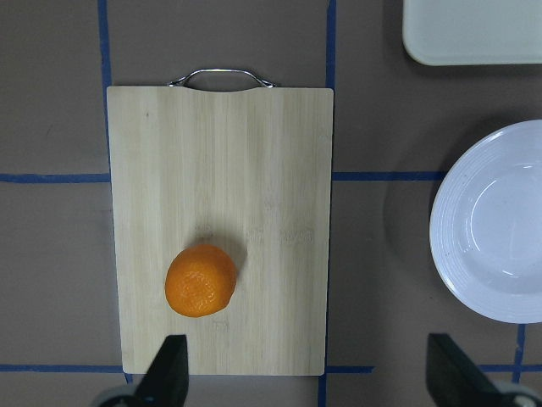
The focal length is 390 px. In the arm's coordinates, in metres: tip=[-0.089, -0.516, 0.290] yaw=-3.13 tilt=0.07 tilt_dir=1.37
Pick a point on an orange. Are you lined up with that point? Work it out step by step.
Orange: at (201, 281)
Spot straight below the gripper: (287, 213)
Gap right in the picture ≈ -0.087 m
Gap up in the picture ≈ -0.054 m
Picture right, in the arm's axes = (cos(yaw), sin(yaw)) = (cos(-3.13), sin(-3.13)) = (-1.000, -0.012)
Picture up, in the arm's axes = (-sin(yaw), cos(yaw)) = (0.012, -1.000)
Move = gap right × picture right + gap up × picture up = -0.087 × (-1.000, -0.012) + (-0.054) × (0.012, -1.000) = (0.086, 0.055) m
Goal = tip + move = (-0.089, -0.516) + (0.086, 0.055) = (-0.003, -0.461) m
Distance to move = √(0.086² + 0.055²) = 0.102 m
Lined up (within 0.02 m)? 0.102 ≥ 0.02, so no
